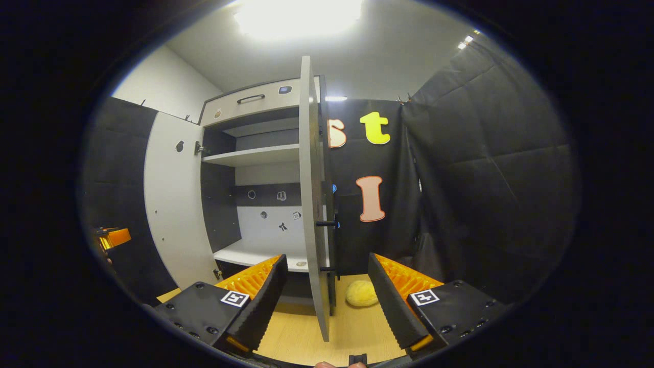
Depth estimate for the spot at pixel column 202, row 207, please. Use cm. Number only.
52.6
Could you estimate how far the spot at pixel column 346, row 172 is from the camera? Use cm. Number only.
99.8
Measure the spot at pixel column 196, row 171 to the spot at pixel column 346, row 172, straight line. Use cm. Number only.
80.5
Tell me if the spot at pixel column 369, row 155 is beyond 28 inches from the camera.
Yes.
